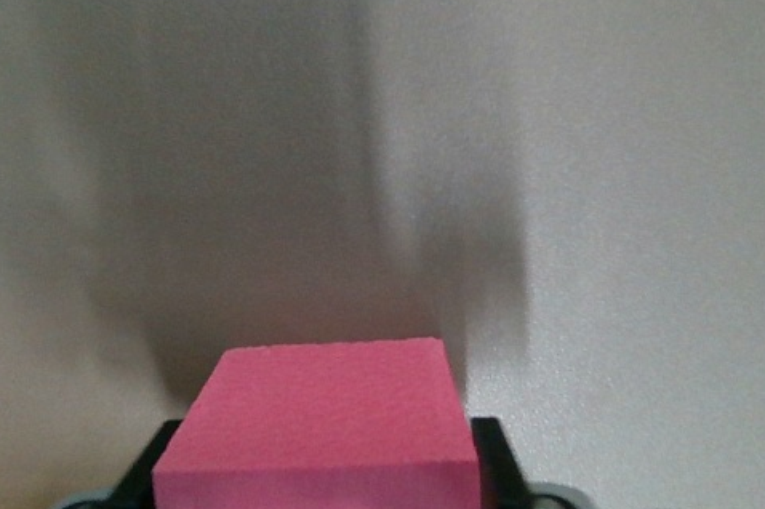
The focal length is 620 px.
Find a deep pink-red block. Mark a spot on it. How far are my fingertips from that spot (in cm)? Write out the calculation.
Where the fingertips would meet: at (332, 437), depth ~ 16.4 cm
Deep pink-red block: at (317, 472), depth ~ 10.9 cm
Ahead = object depth - fingertip depth = 10.9 - 16.4 = -5.5 cm
Right of the fingertips ~ 0.1 cm
Down from the fingertips ~ -1.4 cm
Distance = sqrt(ahead**2 + right**2 + down**2) = sqrt((-5.5)**2 + 0.1**2 + (-1.4)**2) = 5.7 cm
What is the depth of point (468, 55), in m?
0.161
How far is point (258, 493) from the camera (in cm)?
10.9
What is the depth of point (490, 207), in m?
0.166
